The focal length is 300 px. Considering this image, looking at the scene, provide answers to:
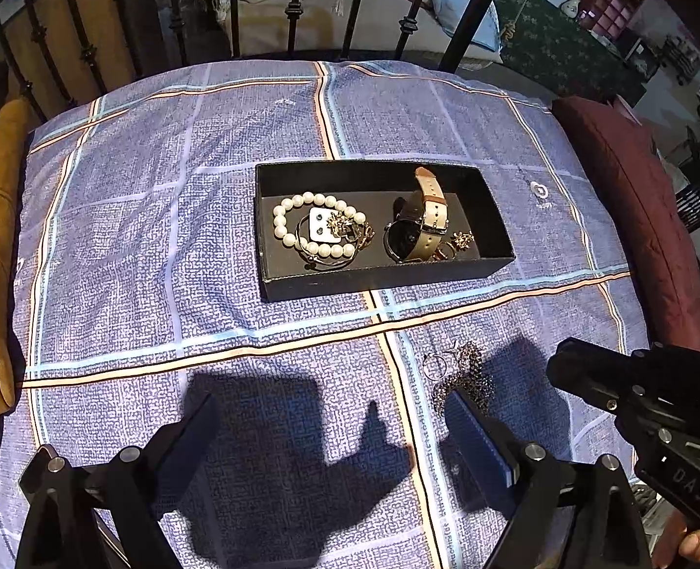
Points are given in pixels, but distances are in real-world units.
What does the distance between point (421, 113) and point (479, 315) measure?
0.842ft

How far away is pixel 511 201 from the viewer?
306mm

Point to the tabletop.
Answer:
(138,213)

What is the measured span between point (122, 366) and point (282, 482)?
0.141m

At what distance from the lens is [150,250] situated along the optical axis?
19.8 cm

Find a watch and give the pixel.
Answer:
(419, 227)

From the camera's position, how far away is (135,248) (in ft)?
0.654

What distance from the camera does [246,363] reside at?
18.9 centimetres

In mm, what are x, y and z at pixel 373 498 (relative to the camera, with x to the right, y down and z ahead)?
(19, 146, 168)

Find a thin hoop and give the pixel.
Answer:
(434,366)

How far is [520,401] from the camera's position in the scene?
8.43 inches

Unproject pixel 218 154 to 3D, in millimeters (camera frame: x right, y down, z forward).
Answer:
(-118, -122, 239)

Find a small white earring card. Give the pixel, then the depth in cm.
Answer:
(322, 219), 24.1 cm

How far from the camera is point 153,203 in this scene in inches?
8.49

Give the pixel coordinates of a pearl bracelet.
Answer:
[281,220]

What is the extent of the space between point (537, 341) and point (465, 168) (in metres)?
0.174

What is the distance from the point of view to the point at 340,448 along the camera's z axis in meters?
0.180

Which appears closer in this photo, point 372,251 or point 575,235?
point 372,251

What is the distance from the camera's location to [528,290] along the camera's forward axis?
0.262 metres

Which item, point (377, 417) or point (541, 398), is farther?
point (541, 398)

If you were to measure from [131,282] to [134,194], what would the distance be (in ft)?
0.305

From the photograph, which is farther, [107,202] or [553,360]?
[107,202]
